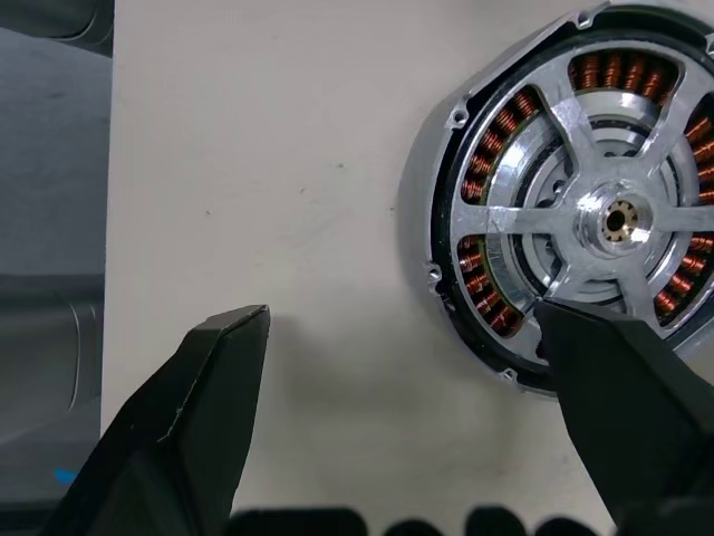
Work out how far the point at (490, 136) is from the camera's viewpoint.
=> About 0.114 m from the camera.
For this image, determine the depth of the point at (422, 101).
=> Looks like 0.132 m.
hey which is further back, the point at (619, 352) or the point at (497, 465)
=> It would be the point at (497, 465).
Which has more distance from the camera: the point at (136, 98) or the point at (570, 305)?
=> That would be the point at (136, 98).
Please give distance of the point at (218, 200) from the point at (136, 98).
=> ~0.035 m
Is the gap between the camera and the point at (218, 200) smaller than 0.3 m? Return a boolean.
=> true
